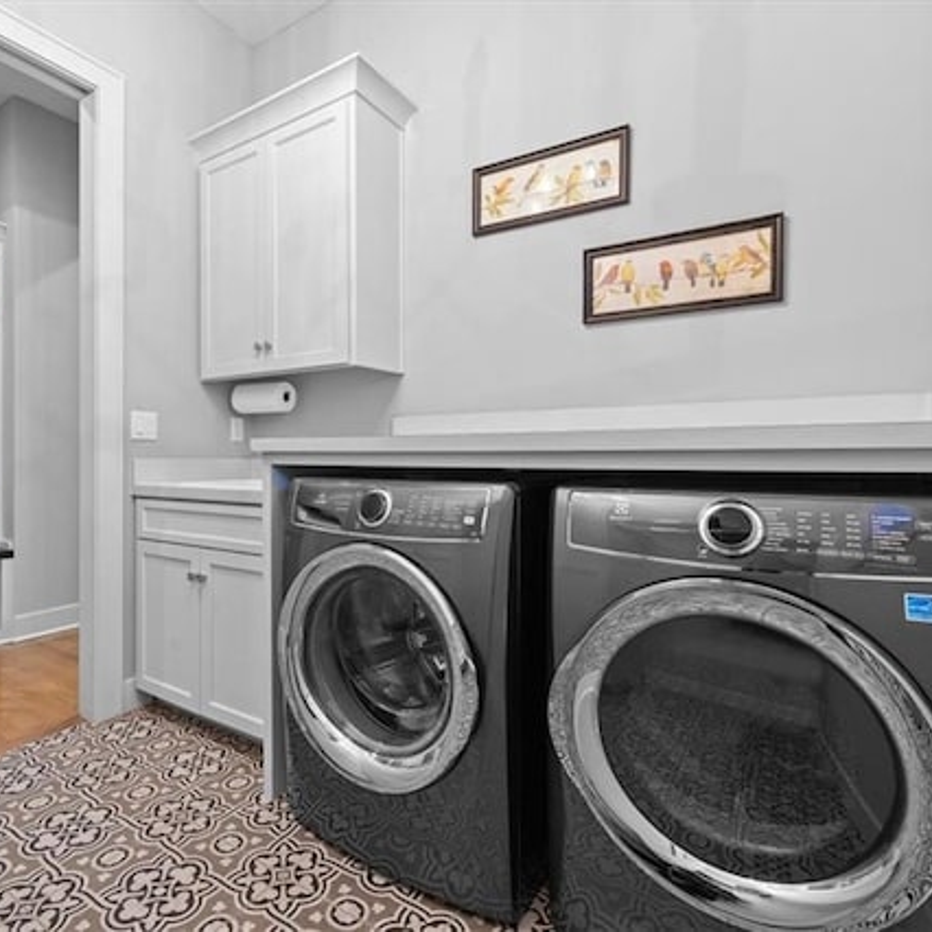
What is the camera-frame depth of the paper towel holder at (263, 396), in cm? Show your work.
Opposite edges: (229, 399), (297, 396)
True span across the line of sight ~ 28.2 cm
Span in the image = sqrt((297 - 229)**2 + (399 - 396)**2) = 68 px
Focal length ~ 620 px
Distance = focal length * true span / span in the image = 620 * 28.2 / 68 = 257.1 cm
